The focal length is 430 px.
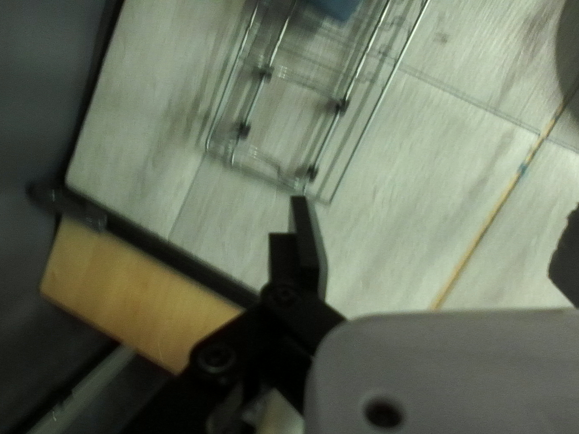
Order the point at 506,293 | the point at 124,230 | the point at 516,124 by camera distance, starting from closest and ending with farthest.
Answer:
1. the point at 516,124
2. the point at 506,293
3. the point at 124,230

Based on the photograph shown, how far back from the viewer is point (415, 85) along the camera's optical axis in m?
0.460

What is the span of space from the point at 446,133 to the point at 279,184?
18.5 cm

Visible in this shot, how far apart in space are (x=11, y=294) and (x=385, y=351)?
1.949ft

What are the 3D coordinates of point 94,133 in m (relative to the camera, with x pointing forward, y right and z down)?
(0.522, -0.241, -0.104)

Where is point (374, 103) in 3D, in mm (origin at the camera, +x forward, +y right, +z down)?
(468, 90, -121)

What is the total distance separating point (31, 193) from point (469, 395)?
0.564 meters

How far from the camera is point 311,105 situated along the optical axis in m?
0.477

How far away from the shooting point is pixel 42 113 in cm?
47.3

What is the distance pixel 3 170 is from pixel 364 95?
0.401 m

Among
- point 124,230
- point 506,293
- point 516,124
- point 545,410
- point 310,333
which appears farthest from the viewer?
point 124,230

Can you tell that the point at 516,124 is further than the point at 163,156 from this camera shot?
No

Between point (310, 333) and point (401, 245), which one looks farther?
point (401, 245)

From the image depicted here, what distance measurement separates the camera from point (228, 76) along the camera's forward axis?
1.586ft

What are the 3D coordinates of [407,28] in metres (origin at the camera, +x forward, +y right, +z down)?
(0.450, 0.120, -0.192)

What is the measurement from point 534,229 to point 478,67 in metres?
0.177

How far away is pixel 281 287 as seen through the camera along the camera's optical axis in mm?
108

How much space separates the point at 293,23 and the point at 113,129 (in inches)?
9.72

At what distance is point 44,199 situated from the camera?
0.511 m

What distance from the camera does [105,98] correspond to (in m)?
0.511

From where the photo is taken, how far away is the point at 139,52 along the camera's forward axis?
1.621 feet

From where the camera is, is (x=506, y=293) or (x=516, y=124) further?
(x=506, y=293)

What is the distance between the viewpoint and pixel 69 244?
55.8 centimetres
